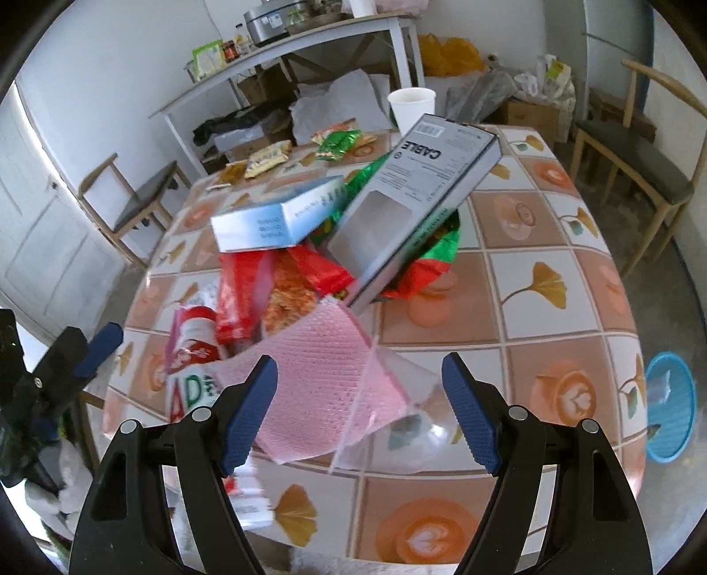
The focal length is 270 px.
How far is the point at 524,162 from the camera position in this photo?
1.027ft

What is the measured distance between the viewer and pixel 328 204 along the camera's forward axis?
0.233m

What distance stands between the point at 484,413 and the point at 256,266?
187mm

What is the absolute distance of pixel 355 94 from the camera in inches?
44.26

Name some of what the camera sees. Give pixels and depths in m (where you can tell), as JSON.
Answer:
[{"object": "blue waste basket", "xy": [669, 406]}, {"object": "grey box marked CABLE", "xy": [411, 204]}, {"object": "white paper cup", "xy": [411, 108], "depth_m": 0.329}, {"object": "tiled bench", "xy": [551, 282], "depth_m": 0.201}, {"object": "green foil bag", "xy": [438, 247], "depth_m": 0.184}, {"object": "light blue carton", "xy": [274, 217], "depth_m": 0.171}]

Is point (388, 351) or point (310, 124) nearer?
point (388, 351)

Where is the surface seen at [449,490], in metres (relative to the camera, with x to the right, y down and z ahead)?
(0.059, 0.130, 0.136)

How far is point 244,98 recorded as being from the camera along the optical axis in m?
1.377

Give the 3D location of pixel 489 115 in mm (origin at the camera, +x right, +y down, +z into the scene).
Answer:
(670, -904, 1068)

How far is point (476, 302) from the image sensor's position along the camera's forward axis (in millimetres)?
212

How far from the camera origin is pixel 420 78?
992 mm

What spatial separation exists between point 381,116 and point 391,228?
1.332m

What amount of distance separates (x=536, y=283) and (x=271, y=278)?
227mm

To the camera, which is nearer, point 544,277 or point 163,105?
point 544,277

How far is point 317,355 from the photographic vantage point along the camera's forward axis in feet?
0.477

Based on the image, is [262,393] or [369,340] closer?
[262,393]

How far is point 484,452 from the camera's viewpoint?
0.214ft

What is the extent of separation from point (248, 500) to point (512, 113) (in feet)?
5.005
